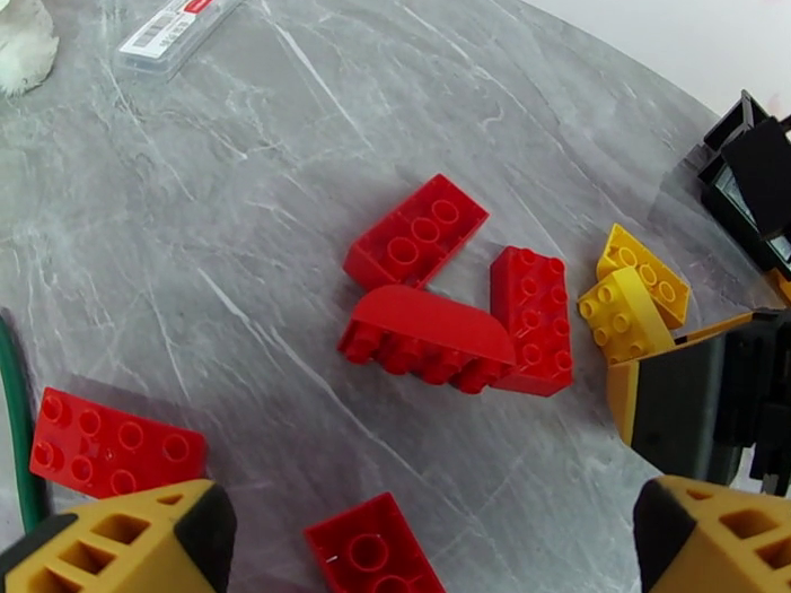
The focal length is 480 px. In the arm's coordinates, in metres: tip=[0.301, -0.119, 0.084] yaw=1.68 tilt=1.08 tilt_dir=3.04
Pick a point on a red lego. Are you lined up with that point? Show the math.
Red lego: pixel (370, 557)
Going straight down, the gripper lands at: (376, 520)
Offset right in the image ~ -0.001 m
Offset up in the image ~ -0.013 m
Image right, in the arm's axes = (cos(yaw), sin(yaw)) = (cos(1.68), sin(1.68)) = (-0.109, 0.994)
Image up, in the arm's axes = (-sin(yaw), cos(yaw)) = (-0.994, -0.109)
Move = offset right * image right + offset up * image up = -0.001 * (-0.109, 0.994) + (-0.013) * (-0.994, -0.109) = (0.013, 0.000) m
Goal = tip + move = (0.301, -0.119) + (0.013, 0.000) = (0.314, -0.119) m
Length of the move = sqrt(0.013**2 + 0.000**2) = 0.013 m
Lined up (within 0.02 m)? 0.013 < 0.02, so yes
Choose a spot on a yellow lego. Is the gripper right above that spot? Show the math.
Yellow lego: pixel (624, 252)
Going straight down, the gripper lands at: (376, 520)
Offset right in the image ~ 0.133 m
Offset up in the image ~ 0.139 m
Image right, in the arm's axes = (cos(yaw), sin(yaw)) = (cos(1.68), sin(1.68)) = (-0.109, 0.994)
Image up, in the arm's axes = (-sin(yaw), cos(yaw)) = (-0.994, -0.109)
Move = offset right * image right + offset up * image up = 0.133 * (-0.109, 0.994) + 0.139 * (-0.994, -0.109) = (-0.153, 0.117) m
Goal = tip + move = (0.301, -0.119) + (-0.153, 0.117) = (0.148, -0.002) m
Length of the move = sqrt((-0.153)**2 + 0.117**2) = 0.193 m
Lined up (within 0.02 m)? 0.193 >= 0.02, so no
